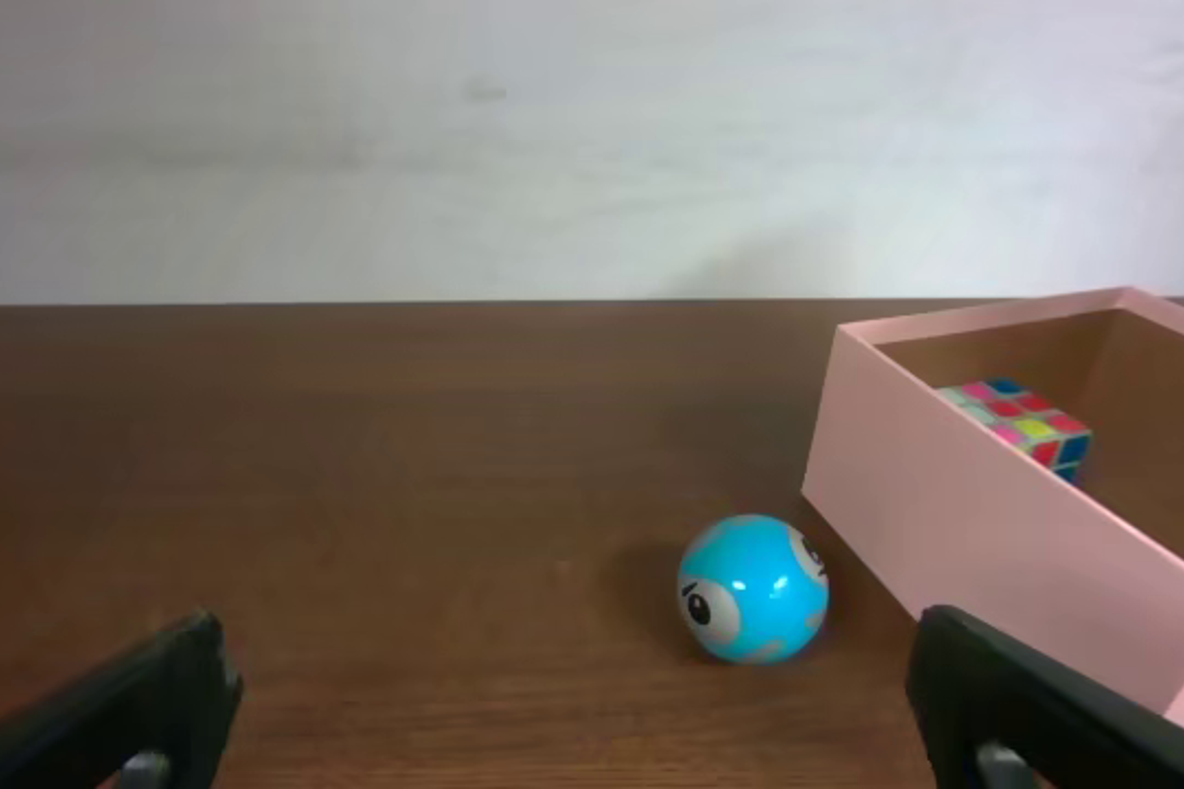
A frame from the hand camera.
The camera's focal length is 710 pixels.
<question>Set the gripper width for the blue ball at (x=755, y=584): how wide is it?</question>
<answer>Roughly 5.6 centimetres</answer>
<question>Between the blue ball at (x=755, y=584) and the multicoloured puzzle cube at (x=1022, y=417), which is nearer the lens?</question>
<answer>The blue ball</answer>
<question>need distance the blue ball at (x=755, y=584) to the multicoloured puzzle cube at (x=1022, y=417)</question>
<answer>Roughly 18.8 centimetres</answer>
